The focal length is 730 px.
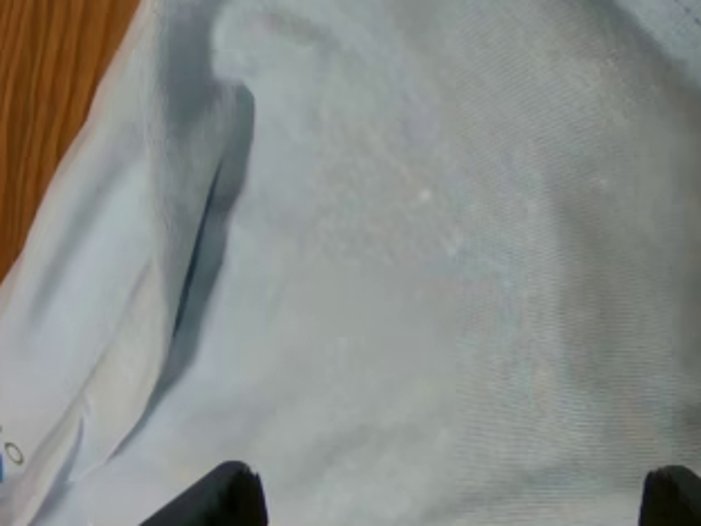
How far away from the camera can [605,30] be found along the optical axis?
0.417 feet

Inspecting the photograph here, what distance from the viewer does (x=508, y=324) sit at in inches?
6.63

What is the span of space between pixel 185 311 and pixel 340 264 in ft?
0.254

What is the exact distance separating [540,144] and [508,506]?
10.0 cm

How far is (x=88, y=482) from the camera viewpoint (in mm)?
358

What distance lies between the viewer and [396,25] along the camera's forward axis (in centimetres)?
15.7

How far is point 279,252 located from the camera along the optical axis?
21.1 cm

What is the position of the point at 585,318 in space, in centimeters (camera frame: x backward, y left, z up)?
(-15.4, -5.1, -1.2)

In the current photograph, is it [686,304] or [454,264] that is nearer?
[686,304]

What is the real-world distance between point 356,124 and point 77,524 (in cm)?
29.8

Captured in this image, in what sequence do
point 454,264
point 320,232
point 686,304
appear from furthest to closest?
1. point 320,232
2. point 454,264
3. point 686,304

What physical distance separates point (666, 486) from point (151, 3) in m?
0.178

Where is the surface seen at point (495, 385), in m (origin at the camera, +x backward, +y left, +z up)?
(-0.178, -0.036, -0.030)

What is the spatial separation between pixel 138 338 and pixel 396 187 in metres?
0.135

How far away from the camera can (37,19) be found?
246 mm

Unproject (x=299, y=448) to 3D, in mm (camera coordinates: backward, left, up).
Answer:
(-243, 15, -60)

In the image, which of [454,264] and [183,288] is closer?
[454,264]

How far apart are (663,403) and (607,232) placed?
3.9 centimetres

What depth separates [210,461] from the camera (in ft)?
0.932

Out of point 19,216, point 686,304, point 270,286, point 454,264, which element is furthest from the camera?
point 19,216

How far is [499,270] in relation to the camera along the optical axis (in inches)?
6.45

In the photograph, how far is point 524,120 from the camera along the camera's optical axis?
145mm

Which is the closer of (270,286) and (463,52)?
(463,52)
